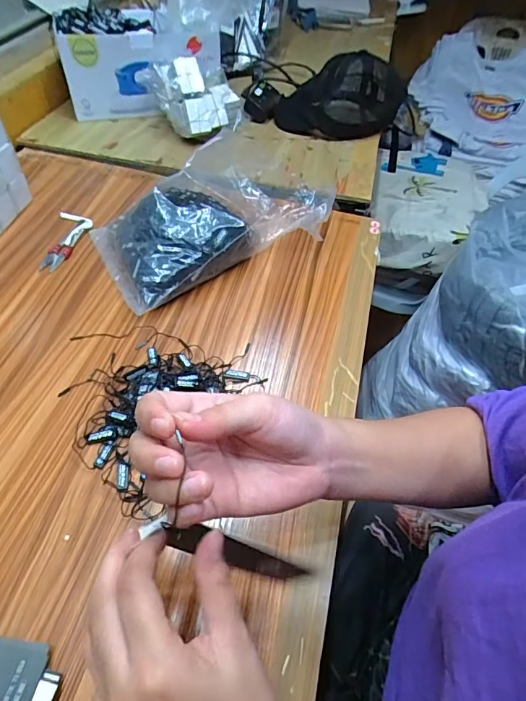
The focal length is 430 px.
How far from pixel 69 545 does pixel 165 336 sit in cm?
23.3

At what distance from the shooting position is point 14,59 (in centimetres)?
83.3

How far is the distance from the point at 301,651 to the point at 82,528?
7.93 inches

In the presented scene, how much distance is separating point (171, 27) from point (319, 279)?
0.546m

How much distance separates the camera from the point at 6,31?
79.4cm

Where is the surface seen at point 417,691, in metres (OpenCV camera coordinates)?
(0.111, 0.244, 0.304)

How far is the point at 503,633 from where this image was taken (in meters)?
0.228

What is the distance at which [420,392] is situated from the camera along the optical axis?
89.2 cm

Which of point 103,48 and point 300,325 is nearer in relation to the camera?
point 300,325

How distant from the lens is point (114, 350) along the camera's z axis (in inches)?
18.81

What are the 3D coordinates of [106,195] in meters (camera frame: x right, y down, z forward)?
(-0.247, -0.244, 0.670)

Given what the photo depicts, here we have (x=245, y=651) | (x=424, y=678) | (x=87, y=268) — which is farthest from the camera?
(x=87, y=268)

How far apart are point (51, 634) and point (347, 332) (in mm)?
403

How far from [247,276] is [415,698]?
0.458 metres

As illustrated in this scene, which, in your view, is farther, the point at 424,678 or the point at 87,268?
the point at 87,268

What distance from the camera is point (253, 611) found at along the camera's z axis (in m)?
0.329

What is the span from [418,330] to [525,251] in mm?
245

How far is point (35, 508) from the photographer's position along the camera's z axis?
365mm

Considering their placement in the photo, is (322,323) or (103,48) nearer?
(322,323)

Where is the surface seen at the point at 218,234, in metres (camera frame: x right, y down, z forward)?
(-0.055, -0.143, 0.524)

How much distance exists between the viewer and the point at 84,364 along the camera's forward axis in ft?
1.520

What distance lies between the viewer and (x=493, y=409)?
0.356 m

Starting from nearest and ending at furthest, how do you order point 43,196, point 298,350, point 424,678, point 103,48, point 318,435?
1. point 318,435
2. point 424,678
3. point 298,350
4. point 43,196
5. point 103,48
